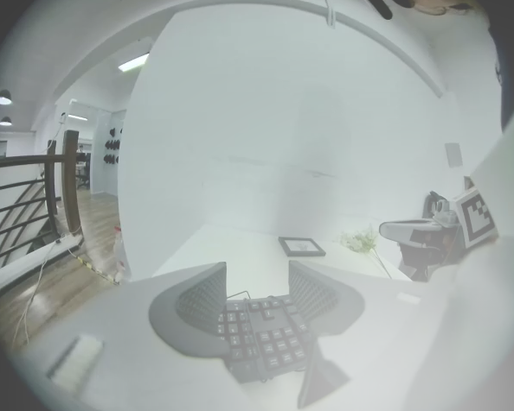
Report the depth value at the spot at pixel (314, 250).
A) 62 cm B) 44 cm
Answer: B)
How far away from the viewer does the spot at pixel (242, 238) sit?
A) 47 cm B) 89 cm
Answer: A)
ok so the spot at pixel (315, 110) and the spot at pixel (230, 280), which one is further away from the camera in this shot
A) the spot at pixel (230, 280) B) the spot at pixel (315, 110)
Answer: B)
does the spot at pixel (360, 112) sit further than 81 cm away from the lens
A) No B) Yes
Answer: A)
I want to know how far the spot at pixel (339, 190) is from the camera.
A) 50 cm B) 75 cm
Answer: A)
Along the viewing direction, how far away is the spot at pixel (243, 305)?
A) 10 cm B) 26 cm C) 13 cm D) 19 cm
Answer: D)
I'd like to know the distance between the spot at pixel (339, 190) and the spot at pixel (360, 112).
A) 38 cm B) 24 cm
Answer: A)
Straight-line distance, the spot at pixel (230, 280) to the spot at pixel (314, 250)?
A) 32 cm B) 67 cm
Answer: A)
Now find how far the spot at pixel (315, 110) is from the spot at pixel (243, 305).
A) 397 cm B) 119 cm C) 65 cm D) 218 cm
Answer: C)
